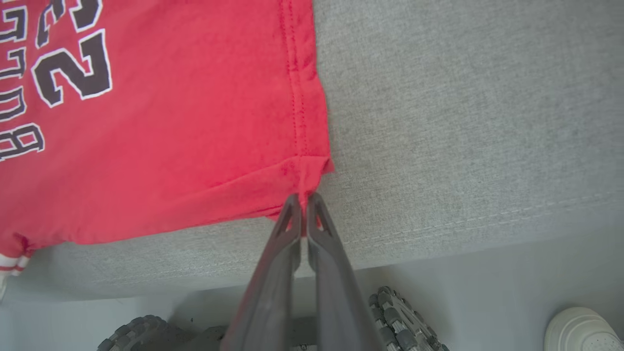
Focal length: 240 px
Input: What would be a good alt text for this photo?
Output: A robot gripper reaches the corner of a red jersey lying on a grey fabric surface.
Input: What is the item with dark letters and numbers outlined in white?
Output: A red sports jersey
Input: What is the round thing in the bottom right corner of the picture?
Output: A white, disc-shaped object
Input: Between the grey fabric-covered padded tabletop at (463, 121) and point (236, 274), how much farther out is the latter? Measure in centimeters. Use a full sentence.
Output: The extra depth of point (236, 274) over the grey fabric-covered padded tabletop at (463, 121) is 4 cm.
